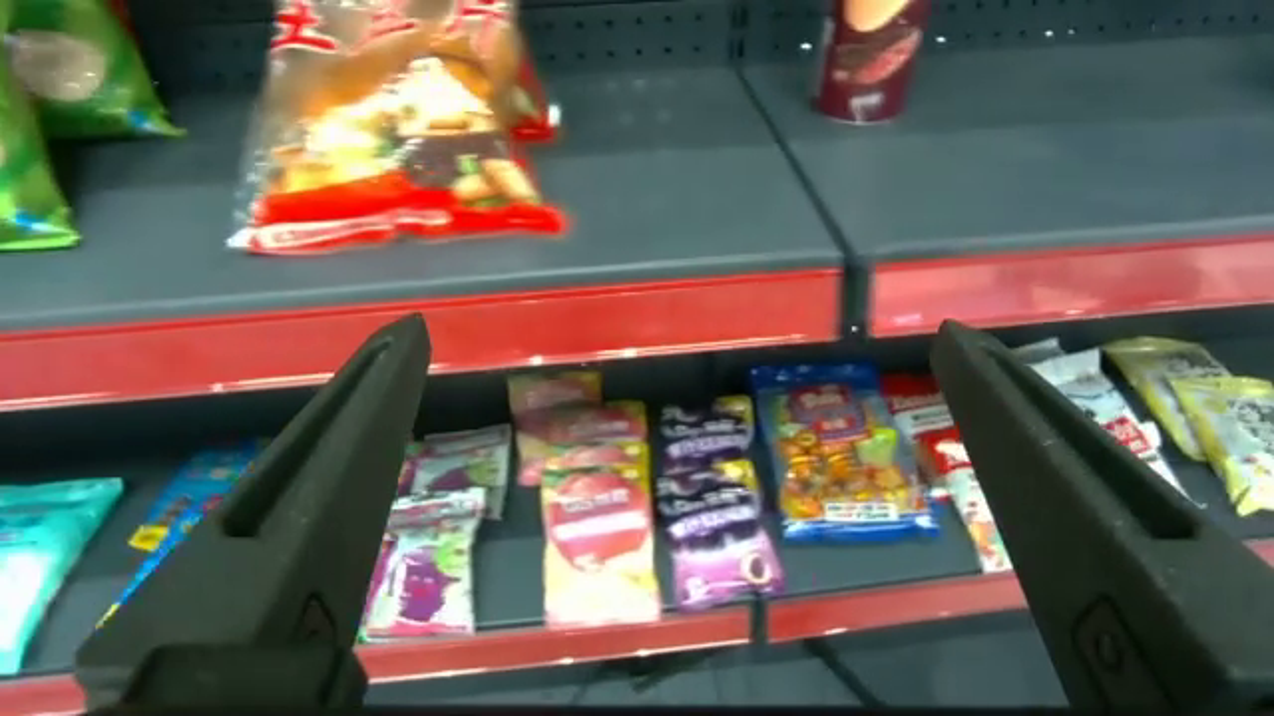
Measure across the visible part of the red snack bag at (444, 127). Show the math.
Actual size ≈ 19.1 cm
Opposite edges: (251, 127), (558, 127)
Size in pixels = 558 - 251 = 307 px
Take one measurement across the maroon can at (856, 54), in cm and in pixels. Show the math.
Actual size ≈ 6.2 cm
Opposite edges: (823, 48), (913, 66)
Size in pixels = sqrt((913 - 823)^2 + (66 - 48)^2) = 92 px
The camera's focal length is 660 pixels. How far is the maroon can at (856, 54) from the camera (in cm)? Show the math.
Depth = focal length * actual size / size in pixels = 660 * 6.2 / 92 = 44.5 cm
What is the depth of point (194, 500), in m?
0.70
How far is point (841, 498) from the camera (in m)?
0.68
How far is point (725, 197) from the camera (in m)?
0.40
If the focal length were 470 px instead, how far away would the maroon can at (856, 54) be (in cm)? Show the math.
Depth = focal length * actual size / size in pixels = 470 * 6.2 / 92 = 31.7 cm
